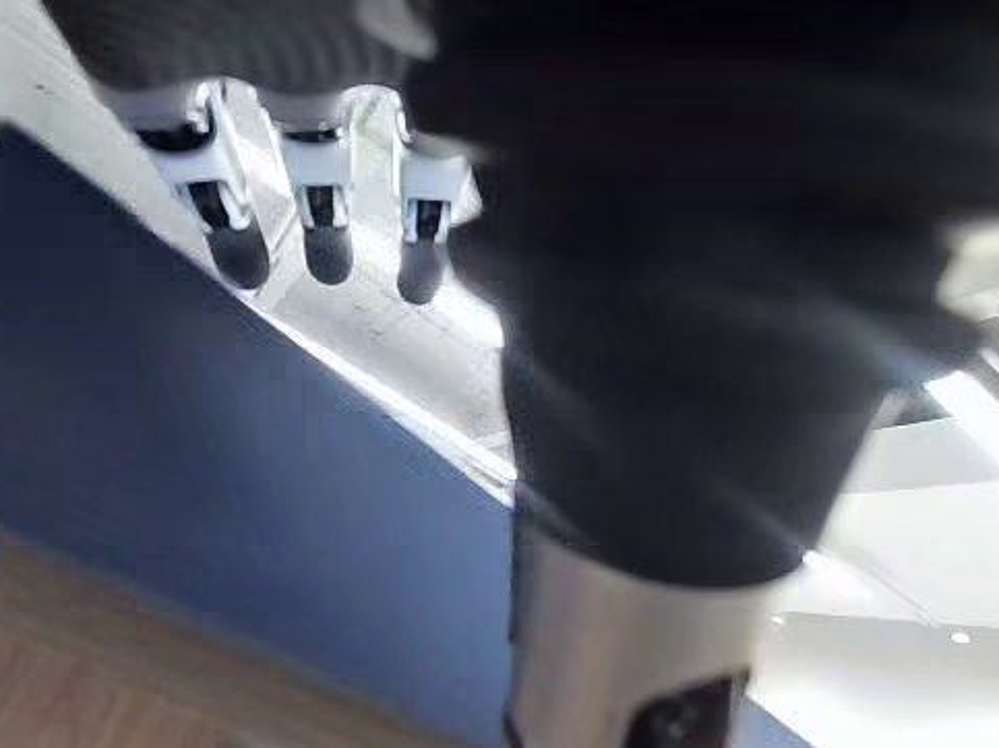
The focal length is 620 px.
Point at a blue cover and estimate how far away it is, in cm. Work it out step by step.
Position in the image: (21, 360)
Opposite edges: (117, 577), (242, 307)
Size in the image = sqrt((242 - 117)**2 + (577 - 307)**2) = 298 px
Physical size ~ 3.4 cm
Distance from the camera = focal length * physical size / size in the image = 620 * 3.4 / 298 = 7.1 cm
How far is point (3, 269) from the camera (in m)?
0.081
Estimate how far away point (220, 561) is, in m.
0.070
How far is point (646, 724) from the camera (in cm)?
6.4
